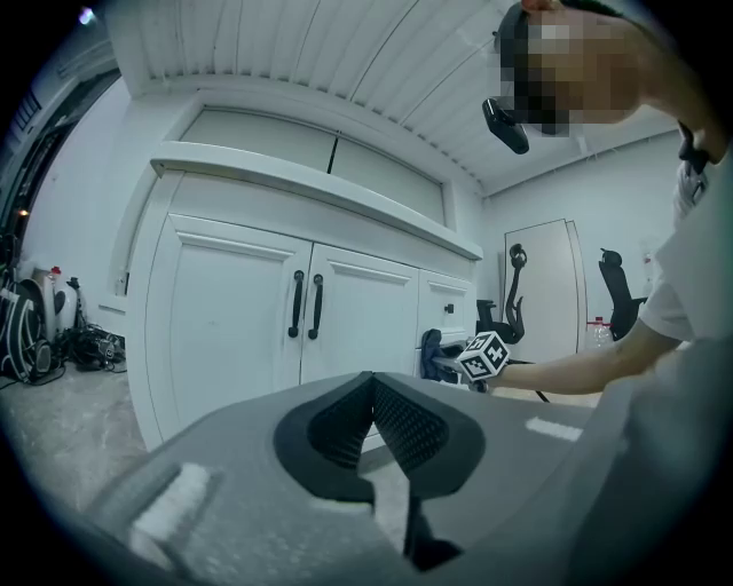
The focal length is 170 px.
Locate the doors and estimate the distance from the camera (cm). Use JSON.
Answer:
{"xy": [228, 332], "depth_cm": 23.5}

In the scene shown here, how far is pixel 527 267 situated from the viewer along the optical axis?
170.5 centimetres

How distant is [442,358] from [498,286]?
2.759 meters

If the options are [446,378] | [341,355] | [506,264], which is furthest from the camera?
[506,264]

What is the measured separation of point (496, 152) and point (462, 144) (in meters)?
0.564

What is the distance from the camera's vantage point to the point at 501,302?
228.9 cm

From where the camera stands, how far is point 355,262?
36.3cm

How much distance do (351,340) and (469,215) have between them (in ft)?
9.201

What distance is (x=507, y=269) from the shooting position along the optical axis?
6.282ft

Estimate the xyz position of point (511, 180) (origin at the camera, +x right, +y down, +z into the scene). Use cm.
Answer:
(236.6, -178.9, 209.5)

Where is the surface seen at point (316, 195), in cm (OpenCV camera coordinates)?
(-10.2, -18.4, 31.1)

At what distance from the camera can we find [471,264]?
24.07 inches

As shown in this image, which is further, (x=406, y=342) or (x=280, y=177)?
(x=406, y=342)

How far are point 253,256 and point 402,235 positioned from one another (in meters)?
0.346

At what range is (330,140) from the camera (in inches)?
62.23

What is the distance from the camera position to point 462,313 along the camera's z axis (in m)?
0.559

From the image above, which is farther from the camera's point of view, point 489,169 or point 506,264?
point 489,169

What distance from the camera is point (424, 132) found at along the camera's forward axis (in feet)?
5.848
